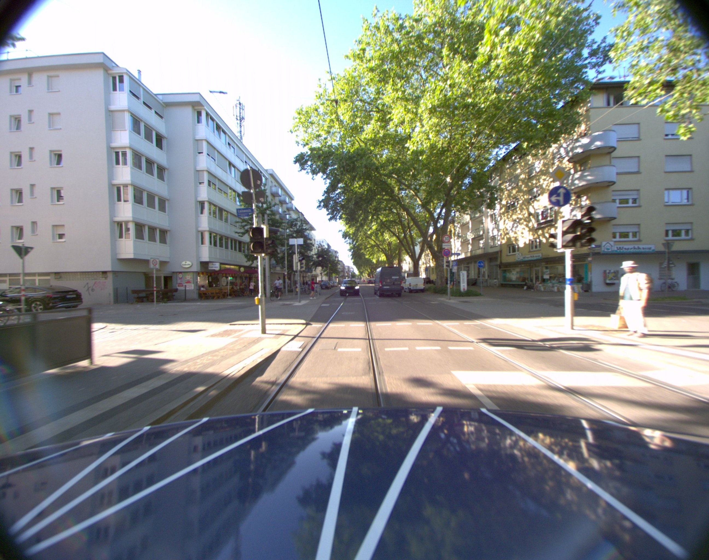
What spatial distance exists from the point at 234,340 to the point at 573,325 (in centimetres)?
1061

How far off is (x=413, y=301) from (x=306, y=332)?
37.3ft

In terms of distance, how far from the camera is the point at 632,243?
791 inches

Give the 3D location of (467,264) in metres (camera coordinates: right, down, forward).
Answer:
(21.63, -3.54, 48.20)

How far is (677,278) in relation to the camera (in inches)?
791

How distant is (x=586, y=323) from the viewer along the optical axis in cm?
835

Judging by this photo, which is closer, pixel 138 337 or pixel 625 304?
pixel 625 304

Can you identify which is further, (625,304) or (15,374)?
(625,304)

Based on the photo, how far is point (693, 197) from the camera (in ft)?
65.5

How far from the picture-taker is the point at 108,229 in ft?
58.4

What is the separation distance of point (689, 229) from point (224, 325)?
112ft

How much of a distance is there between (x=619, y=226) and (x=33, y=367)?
31341 millimetres

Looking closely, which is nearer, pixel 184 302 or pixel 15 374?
pixel 15 374

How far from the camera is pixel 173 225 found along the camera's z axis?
2158 centimetres

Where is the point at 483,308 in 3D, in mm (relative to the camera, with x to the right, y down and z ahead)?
(6843, 1376, 13350)

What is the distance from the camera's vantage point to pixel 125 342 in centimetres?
711

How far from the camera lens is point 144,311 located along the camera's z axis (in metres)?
14.7

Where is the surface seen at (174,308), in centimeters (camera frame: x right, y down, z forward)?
(-1173, 168, 1614)

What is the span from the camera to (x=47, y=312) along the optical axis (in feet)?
46.6

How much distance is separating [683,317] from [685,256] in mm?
18303

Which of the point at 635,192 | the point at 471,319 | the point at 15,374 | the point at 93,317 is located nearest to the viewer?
the point at 15,374

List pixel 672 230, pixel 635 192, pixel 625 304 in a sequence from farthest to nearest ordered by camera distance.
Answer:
pixel 672 230
pixel 635 192
pixel 625 304

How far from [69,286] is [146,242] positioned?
582cm
